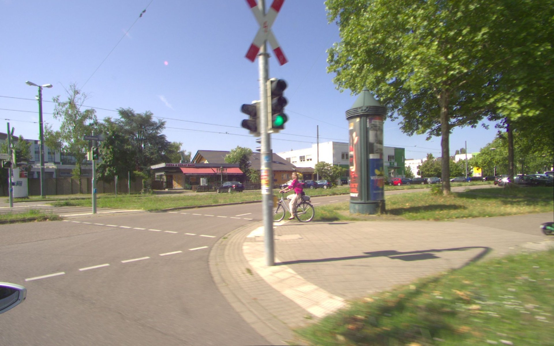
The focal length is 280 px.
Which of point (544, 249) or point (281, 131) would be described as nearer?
point (281, 131)

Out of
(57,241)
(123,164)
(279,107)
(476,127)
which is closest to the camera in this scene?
(279,107)

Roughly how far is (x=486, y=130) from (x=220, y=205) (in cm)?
1905

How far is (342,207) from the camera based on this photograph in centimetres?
1454

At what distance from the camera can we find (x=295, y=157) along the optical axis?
73.2m

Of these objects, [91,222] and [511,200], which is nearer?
[91,222]

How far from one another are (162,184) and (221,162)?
12.1m

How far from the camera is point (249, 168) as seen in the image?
45979 millimetres

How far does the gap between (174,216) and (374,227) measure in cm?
808

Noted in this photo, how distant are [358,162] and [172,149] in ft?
237

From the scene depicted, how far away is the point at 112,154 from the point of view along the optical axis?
36865mm

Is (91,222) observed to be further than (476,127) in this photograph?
No

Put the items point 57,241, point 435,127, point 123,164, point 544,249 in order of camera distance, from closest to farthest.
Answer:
1. point 544,249
2. point 57,241
3. point 435,127
4. point 123,164

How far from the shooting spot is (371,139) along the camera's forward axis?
38.7ft

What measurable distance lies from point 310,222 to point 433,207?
285 inches

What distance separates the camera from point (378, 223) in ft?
33.7

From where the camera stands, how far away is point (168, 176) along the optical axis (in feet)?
150

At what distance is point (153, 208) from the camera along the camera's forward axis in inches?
576

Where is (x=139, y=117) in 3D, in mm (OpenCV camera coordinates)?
(-30745, -13084, 63347)

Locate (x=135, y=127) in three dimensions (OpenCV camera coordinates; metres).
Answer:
(-31.62, -10.93, 63.06)

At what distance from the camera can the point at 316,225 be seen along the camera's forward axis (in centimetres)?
987

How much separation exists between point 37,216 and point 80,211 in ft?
10.5

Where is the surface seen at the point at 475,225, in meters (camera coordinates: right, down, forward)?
(6.69, 1.54, 9.55)
